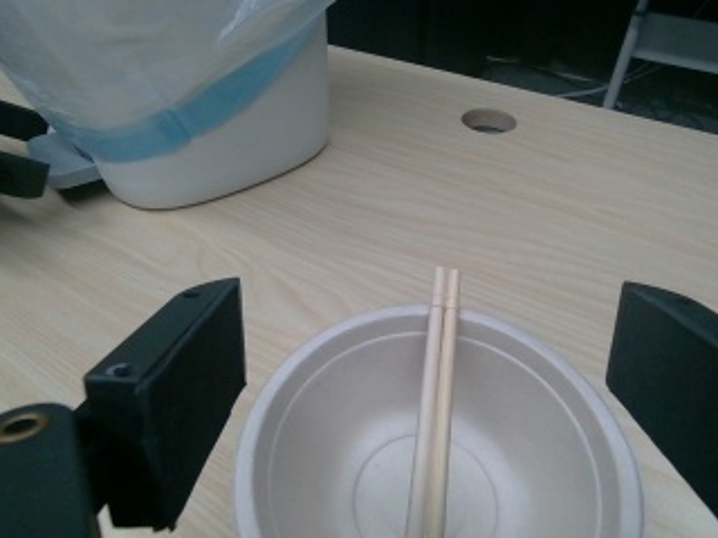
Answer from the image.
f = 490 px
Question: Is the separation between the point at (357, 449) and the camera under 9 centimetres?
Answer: No

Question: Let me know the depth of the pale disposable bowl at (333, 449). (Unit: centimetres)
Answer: 20.2

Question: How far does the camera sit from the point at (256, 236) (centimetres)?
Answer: 31.8

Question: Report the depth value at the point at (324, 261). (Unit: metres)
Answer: 0.300

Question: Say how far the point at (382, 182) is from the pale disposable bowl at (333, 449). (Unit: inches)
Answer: 8.4

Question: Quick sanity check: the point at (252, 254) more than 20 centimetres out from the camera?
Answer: Yes

